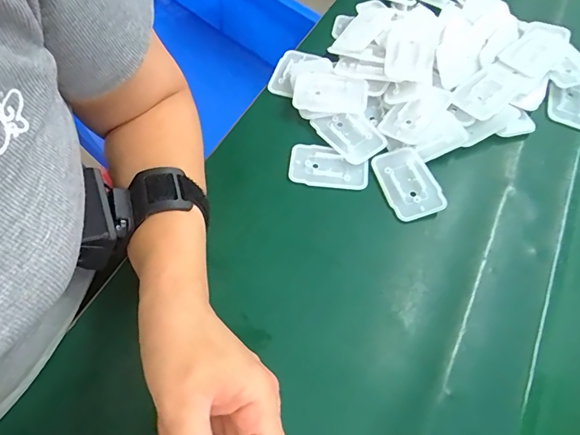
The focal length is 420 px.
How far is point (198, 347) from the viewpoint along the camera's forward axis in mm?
202

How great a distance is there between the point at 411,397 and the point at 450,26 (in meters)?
0.349

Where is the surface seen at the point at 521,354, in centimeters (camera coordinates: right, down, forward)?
(15.6, 9.3, 29.5)

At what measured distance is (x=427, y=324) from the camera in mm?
311

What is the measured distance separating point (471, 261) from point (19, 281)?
306 millimetres

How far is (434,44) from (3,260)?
0.387m

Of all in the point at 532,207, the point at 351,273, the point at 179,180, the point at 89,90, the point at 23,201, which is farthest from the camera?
the point at 532,207

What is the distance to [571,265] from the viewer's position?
1.213 ft

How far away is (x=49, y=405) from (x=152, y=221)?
5.58 inches

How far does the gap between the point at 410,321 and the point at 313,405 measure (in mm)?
93

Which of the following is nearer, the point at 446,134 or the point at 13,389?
the point at 13,389

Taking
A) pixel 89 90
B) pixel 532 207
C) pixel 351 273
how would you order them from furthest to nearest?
pixel 532 207 → pixel 351 273 → pixel 89 90

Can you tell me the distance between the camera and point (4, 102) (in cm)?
17.0

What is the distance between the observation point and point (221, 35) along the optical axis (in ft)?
2.637

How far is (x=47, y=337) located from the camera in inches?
10.56

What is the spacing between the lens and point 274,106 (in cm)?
41.1

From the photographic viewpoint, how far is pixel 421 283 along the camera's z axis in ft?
1.067

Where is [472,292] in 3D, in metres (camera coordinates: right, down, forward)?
(0.136, 0.056, 0.324)

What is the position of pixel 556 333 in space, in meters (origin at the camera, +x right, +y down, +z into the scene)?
(0.217, 0.095, 0.356)

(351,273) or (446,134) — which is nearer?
(351,273)

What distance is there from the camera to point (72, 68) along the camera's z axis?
22.0cm

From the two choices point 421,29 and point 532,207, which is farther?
point 421,29

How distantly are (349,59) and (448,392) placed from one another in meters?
0.308
